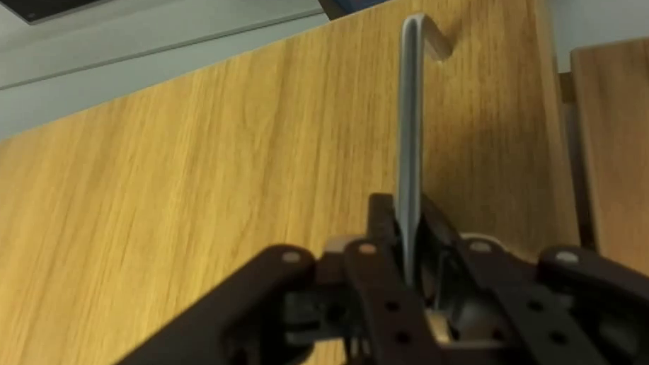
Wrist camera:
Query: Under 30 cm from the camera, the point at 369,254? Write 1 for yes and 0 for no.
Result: 1
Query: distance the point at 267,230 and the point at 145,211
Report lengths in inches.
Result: They're about 3.3 in apart.
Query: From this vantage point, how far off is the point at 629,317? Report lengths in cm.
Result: Around 11.2 cm.
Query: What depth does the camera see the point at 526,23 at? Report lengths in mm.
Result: The camera is 205 mm from the point at 526,23.
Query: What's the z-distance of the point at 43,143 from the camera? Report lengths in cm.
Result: It's about 35.0 cm away.
